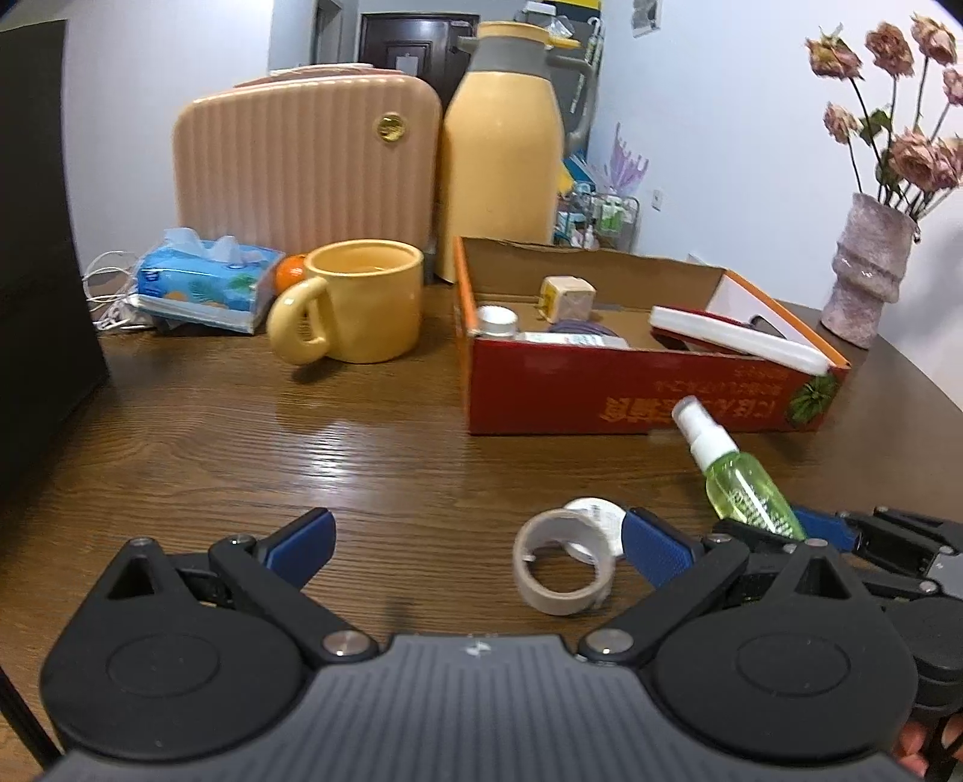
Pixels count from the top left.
Question: Width across the beige cube seen at <563, 297>, please. Report lengths in centimeters. Roughly is fine.
Answer: 5 cm

Question: Using depth, how far is the green spray bottle seen at <740, 489> from the beige cube seen at <563, 297> in centimeters? Roughly is fine.
Answer: 27 cm

Question: Say the depth of the green spray bottle seen at <740, 489>. Report lengths in centimeters. Roughly is fine.
Answer: 18 cm

